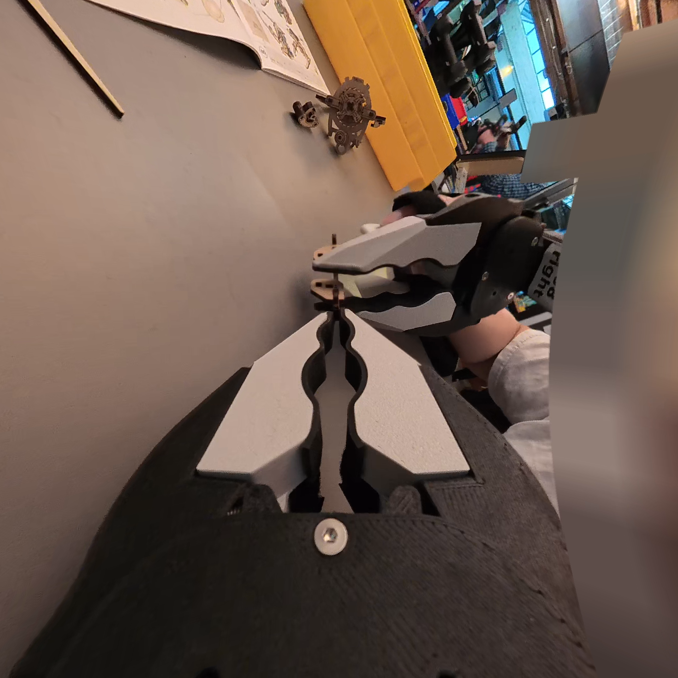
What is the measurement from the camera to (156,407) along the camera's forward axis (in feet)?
0.352

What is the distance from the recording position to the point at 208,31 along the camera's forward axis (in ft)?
0.601

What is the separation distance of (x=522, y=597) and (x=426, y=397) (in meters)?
0.046

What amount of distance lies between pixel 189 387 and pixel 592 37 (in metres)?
7.004

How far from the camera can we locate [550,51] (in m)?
4.472

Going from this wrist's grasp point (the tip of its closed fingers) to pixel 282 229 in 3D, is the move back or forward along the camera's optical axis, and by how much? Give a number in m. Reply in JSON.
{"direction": "forward", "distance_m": 0.049}

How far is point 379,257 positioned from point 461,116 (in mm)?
4416

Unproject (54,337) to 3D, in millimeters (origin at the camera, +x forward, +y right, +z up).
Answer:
(90, -90, 1)

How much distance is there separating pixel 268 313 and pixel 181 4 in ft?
0.643

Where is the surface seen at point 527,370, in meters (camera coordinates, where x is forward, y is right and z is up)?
(0.371, 0.245, -0.041)

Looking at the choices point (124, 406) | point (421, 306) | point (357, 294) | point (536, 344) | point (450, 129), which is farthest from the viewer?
point (450, 129)

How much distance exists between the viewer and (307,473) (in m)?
0.078

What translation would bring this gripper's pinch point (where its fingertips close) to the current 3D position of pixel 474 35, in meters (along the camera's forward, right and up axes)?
(0.686, 0.401, 0.880)

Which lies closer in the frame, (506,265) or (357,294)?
(506,265)

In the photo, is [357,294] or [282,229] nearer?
[282,229]

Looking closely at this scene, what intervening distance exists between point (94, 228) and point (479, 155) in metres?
1.335

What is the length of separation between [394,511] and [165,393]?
0.317ft

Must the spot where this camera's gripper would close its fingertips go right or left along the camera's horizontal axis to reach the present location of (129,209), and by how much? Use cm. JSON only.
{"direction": "left", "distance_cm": 8.8}

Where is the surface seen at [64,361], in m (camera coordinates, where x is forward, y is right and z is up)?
(0.090, -0.087, -0.007)

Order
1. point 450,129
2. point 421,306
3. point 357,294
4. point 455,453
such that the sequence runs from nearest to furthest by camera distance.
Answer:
point 455,453 < point 421,306 < point 357,294 < point 450,129

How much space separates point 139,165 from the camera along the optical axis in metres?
0.130

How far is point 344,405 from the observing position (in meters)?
0.200

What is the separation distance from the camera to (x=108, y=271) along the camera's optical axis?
107 millimetres

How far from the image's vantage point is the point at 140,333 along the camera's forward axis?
0.110 metres

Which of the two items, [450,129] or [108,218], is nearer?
[108,218]

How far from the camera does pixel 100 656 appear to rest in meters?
0.038

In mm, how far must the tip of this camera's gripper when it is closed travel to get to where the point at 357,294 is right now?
82
